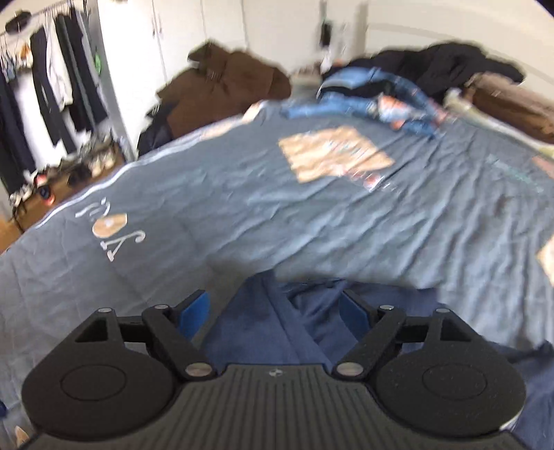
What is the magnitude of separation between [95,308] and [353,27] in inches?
69.31

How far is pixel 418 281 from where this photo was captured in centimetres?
24.8

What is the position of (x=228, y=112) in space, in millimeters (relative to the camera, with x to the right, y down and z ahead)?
(-146, -384, 749)

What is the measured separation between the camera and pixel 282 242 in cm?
30.4

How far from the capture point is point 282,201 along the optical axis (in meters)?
0.36

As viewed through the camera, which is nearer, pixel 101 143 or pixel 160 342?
pixel 160 342

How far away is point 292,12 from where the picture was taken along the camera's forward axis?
1328 millimetres

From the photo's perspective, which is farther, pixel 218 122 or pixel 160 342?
pixel 218 122

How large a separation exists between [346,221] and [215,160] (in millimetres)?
285

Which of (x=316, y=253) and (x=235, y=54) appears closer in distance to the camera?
(x=316, y=253)

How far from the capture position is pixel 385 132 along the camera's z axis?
0.54m

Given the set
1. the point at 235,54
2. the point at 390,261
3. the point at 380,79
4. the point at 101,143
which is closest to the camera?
the point at 390,261

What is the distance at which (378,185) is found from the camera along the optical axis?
1.256 ft

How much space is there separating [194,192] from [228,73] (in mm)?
617

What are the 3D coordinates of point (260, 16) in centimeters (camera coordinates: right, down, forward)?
(-10.9, -172.0, 150.6)

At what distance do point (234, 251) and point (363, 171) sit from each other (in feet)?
0.87

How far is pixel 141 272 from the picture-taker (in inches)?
11.16

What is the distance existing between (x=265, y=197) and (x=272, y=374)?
325 mm

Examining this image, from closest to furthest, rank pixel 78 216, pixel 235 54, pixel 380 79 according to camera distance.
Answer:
pixel 78 216
pixel 380 79
pixel 235 54

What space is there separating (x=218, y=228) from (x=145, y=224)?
12.0 cm

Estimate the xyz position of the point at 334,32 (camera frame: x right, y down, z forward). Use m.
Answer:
(0.384, -1.288, 1.247)

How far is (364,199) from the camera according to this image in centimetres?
35.5

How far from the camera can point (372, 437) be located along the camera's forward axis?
0.04 m
